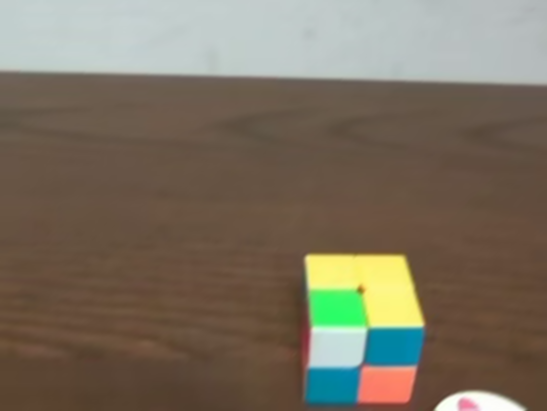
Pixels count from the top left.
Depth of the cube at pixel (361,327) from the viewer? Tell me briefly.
The depth is 27.8 cm.
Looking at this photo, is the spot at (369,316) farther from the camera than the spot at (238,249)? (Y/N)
N
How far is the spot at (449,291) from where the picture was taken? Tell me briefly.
I'd say 37.3 cm.
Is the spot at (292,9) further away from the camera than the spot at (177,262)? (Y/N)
Y
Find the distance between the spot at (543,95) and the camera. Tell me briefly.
Looks like 59.9 cm.
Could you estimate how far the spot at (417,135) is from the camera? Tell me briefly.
Around 53.1 cm.
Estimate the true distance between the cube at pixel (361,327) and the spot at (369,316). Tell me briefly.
Close to 0.7 cm.
